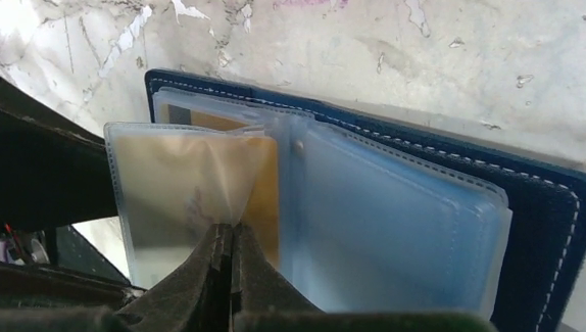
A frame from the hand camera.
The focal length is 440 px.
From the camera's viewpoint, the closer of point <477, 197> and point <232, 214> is point <477, 197>.
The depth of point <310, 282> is 5.8 in.
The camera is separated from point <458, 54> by 4.3 in.
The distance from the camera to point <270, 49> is 5.7 in.
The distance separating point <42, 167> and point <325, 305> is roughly 4.2 in.
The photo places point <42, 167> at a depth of 5.7 in.
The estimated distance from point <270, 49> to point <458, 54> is 2.3 in.
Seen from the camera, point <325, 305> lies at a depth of 5.7 in.
